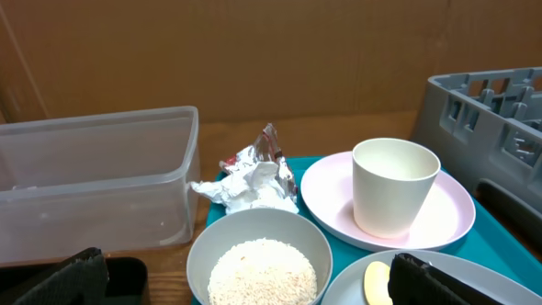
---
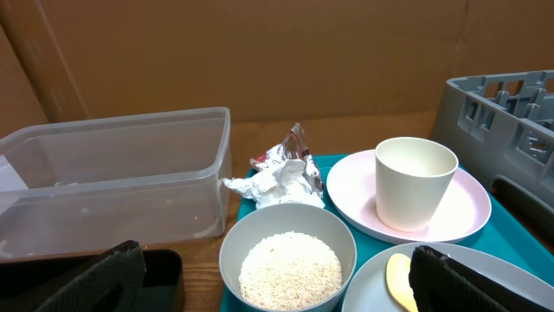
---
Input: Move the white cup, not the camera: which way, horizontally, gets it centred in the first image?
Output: left
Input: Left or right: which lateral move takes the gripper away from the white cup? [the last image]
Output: left
